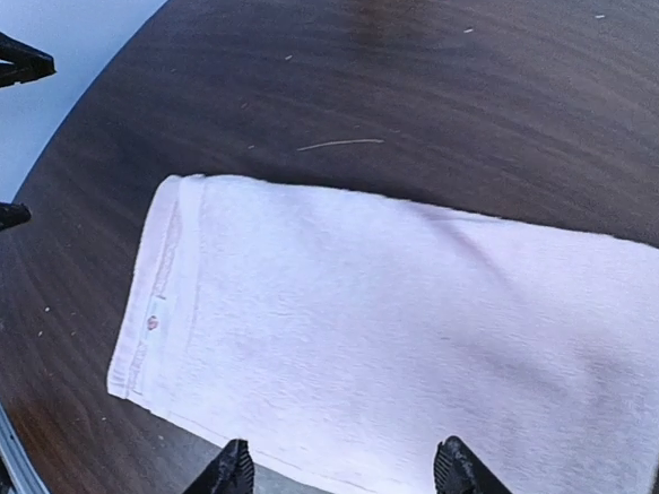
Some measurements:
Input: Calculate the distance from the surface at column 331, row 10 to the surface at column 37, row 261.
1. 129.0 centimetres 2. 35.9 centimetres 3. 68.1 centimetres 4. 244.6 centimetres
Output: 2
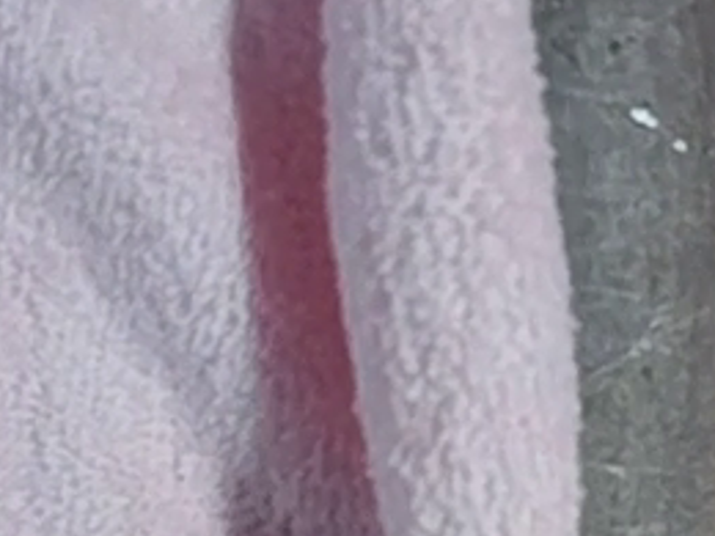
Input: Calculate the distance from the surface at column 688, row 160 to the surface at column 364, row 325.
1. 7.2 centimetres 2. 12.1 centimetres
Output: 1
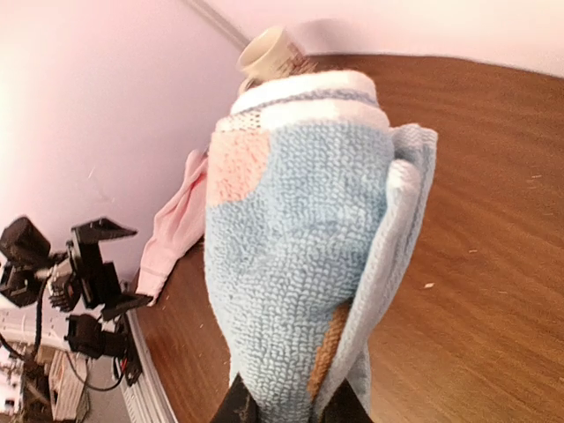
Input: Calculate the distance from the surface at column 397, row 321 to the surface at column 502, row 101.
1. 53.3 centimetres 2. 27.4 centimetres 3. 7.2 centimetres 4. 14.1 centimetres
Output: 2
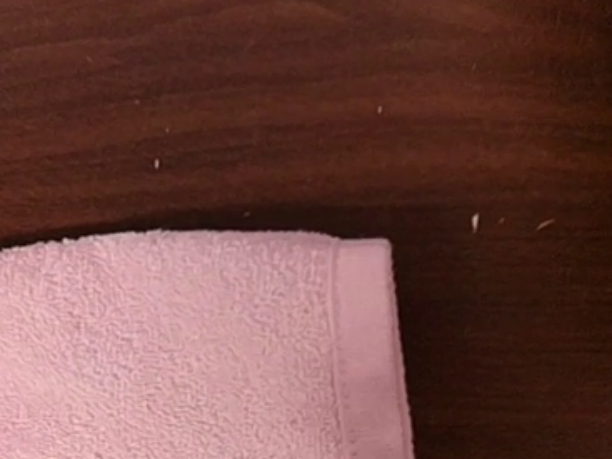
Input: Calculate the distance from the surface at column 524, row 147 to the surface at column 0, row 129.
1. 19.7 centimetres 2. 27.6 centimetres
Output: 1
